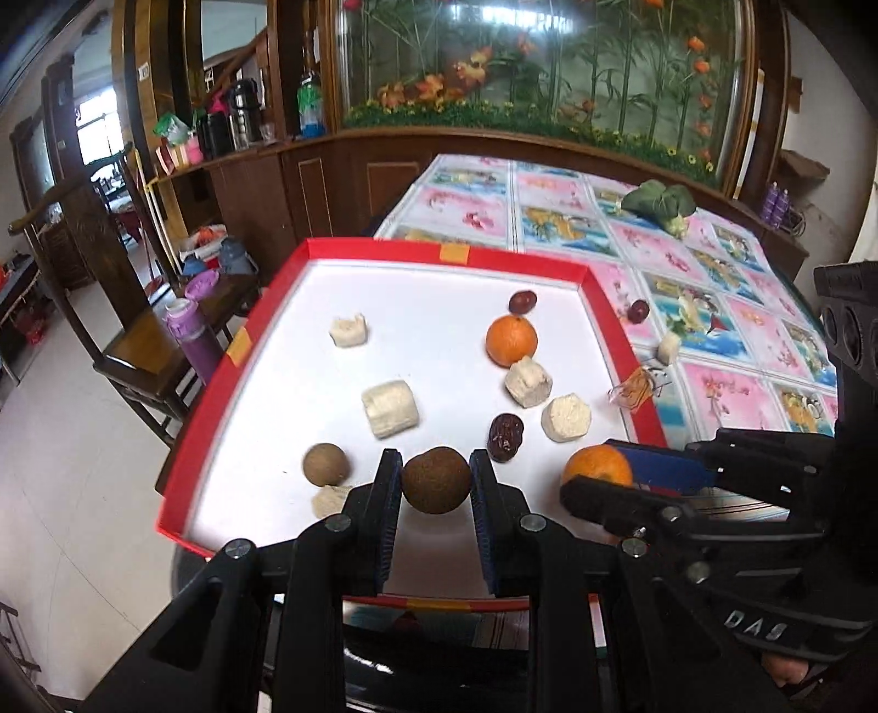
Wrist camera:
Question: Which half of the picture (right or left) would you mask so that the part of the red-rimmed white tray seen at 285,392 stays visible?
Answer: Right

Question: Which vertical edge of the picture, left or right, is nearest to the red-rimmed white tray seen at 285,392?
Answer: Left

